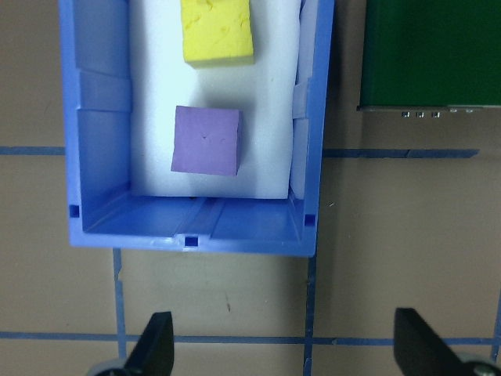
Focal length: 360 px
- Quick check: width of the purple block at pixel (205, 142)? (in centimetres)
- 6 cm
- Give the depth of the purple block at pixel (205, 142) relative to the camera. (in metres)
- 0.31 m
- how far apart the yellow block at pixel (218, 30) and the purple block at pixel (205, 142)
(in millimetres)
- 91 mm
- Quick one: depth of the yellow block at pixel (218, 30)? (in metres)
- 0.29 m
